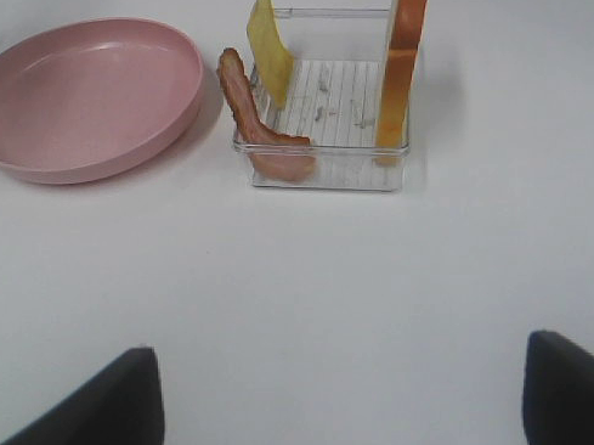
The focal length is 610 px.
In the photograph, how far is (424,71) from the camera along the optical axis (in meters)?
0.57

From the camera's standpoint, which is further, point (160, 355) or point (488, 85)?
point (488, 85)

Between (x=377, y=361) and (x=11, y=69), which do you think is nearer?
(x=377, y=361)

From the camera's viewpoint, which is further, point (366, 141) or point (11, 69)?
point (11, 69)

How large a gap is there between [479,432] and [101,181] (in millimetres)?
343

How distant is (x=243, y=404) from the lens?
0.37 meters

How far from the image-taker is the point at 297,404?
0.37 metres

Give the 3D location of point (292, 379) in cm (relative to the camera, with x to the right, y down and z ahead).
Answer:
(-0.3, 9.7, 37.7)

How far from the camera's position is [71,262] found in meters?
0.45

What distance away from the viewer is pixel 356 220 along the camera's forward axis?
0.46 metres

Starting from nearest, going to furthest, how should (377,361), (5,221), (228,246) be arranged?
(377,361) < (228,246) < (5,221)

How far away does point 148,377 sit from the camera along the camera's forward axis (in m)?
0.11

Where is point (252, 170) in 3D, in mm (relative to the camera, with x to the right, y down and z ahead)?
(-35, -41, 481)

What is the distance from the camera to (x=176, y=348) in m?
0.40

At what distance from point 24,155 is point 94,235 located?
4.43 inches

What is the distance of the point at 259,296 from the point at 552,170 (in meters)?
0.25

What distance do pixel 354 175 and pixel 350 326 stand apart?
0.415 feet

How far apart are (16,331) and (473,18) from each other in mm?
504

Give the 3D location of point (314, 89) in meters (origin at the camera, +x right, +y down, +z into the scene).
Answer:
(0.016, -0.124, 0.564)

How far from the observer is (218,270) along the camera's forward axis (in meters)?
0.44

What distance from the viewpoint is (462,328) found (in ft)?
1.28

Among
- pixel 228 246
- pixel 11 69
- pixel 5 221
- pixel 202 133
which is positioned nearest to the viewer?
pixel 228 246

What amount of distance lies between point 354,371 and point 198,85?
285mm
